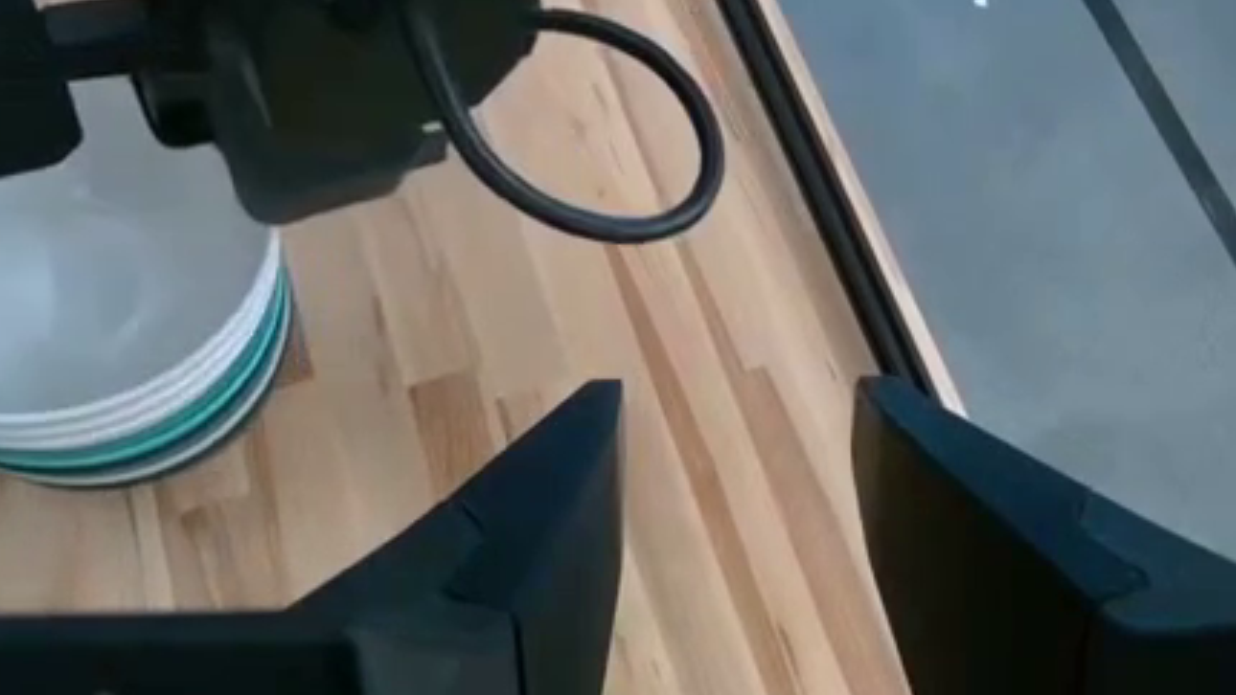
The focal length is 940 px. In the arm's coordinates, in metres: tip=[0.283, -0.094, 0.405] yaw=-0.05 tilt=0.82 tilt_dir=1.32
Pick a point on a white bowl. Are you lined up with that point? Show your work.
White bowl: at (99, 271)
Going straight down, the gripper lands at: (511, 633)
Offset right in the picture ≈ -0.195 m
Offset up in the picture ≈ 0.136 m
Picture right, in the arm's axes = (cos(yaw), sin(yaw)) = (cos(-0.05), sin(-0.05)) = (0.999, -0.050)
Picture up, in the arm's axes = (-sin(yaw), cos(yaw)) = (0.050, 0.999)
Move = offset right · picture right + offset up · picture up = -0.195 · (0.999, -0.050) + 0.136 · (0.050, 0.999) = (-0.188, 0.146) m
New position = tip + move = (0.283, -0.094) + (-0.188, 0.146) = (0.095, 0.052) m
Length of the move = √((-0.188)² + 0.146²) = 0.238 m
Lined up (within 0.02 m)? 0.238 ≥ 0.02, so no
